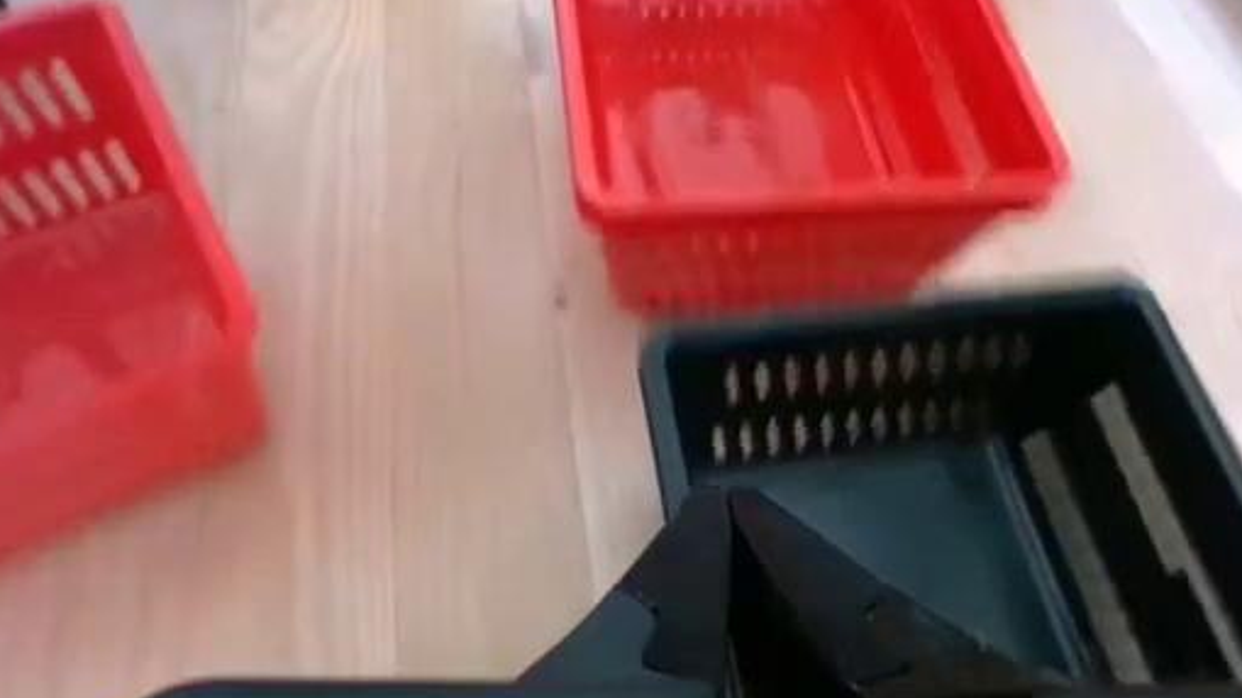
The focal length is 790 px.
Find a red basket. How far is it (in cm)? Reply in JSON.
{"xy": [59, 320], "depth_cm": 20.7}
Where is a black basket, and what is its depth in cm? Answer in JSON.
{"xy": [979, 435], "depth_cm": 20.6}
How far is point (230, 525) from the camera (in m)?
0.186
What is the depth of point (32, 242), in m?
0.214
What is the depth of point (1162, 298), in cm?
23.6
